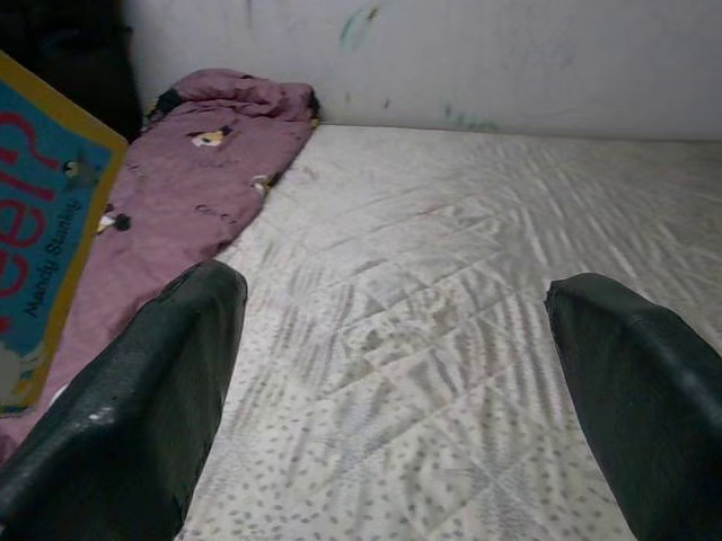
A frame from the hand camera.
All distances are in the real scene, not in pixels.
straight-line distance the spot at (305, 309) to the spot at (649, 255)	62 cm.
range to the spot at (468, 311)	69 cm.
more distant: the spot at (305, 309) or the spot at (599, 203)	The spot at (599, 203).
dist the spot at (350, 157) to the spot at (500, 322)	68 cm.
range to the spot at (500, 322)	67 cm.
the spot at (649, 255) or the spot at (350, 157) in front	The spot at (649, 255).
